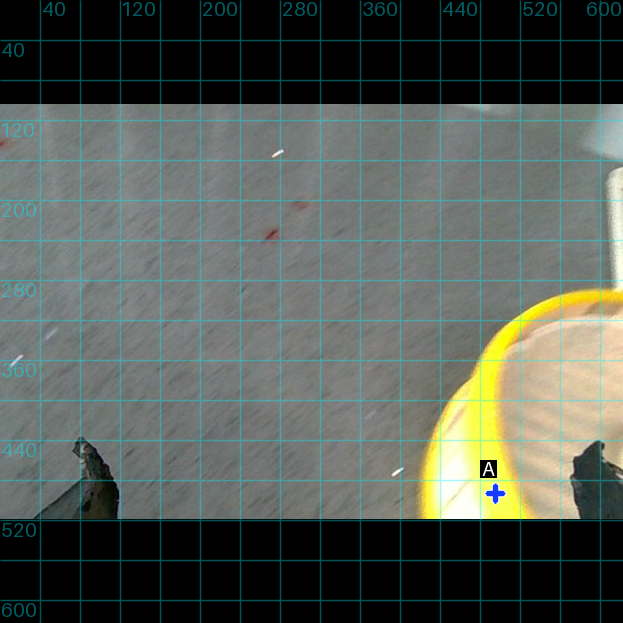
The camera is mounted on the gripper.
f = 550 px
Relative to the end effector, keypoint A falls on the right.
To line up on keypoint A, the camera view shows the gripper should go down.
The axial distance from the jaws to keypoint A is 6.9 centimetres.
